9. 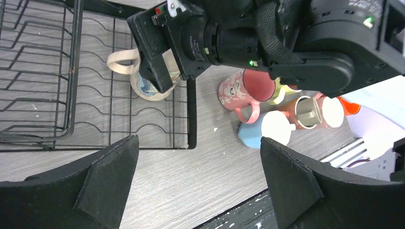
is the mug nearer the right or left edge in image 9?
right

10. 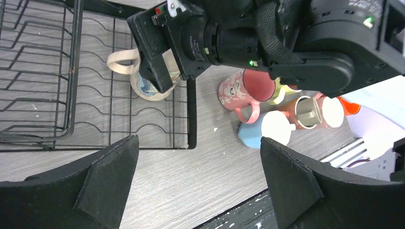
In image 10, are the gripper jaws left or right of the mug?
left

